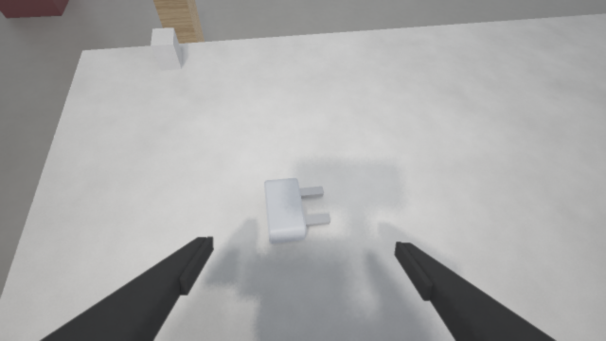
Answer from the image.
| sensor-to-block at (166, 48) distance | 0.26 m |
| point (94, 18) range from camera | 1.92 m |
| spatial distance point (8, 4) to point (267, 109) | 2.68 m |
| depth of the charger at (290, 210) | 0.18 m |
| the block at (166, 48) / the charger at (290, 210) distance | 0.21 m |
